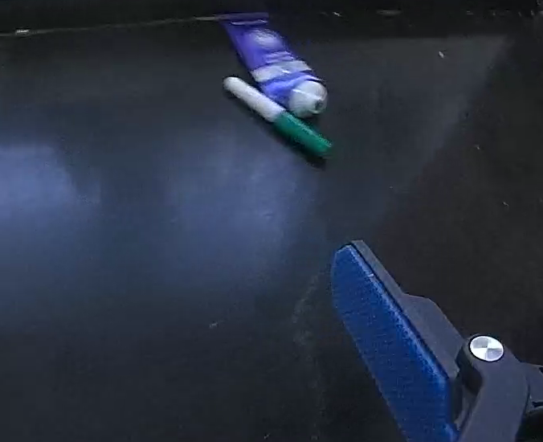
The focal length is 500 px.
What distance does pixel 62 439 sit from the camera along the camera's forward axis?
219 mm

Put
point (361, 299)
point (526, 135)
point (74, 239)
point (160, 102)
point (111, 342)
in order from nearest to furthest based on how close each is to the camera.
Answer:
point (361, 299) < point (111, 342) < point (74, 239) < point (160, 102) < point (526, 135)

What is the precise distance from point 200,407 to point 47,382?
80 millimetres

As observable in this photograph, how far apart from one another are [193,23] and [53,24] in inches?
5.07

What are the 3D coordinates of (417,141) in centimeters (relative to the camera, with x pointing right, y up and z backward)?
(12.4, 6.0, -40.1)

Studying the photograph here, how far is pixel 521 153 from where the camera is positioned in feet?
1.408

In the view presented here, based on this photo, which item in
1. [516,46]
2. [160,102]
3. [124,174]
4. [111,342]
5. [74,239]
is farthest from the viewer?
[516,46]

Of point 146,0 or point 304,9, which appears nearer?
point 146,0

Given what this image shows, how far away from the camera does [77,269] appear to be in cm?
27.1

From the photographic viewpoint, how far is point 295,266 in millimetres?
311

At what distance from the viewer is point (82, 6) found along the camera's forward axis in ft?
1.218

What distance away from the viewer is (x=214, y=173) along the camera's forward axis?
335 millimetres

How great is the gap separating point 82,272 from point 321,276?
5.70 inches

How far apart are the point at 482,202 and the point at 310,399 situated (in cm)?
21.5

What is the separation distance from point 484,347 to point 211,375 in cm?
19.8

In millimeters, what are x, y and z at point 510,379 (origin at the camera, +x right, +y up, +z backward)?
(44, -30, -78)

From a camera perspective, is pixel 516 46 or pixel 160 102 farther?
pixel 516 46

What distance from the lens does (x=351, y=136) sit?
386 millimetres

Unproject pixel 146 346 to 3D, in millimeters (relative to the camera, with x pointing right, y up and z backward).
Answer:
(-64, -70, -260)

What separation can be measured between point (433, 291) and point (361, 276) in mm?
233

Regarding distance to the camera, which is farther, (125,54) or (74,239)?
(125,54)

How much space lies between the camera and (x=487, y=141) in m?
0.424

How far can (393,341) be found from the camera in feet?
0.319
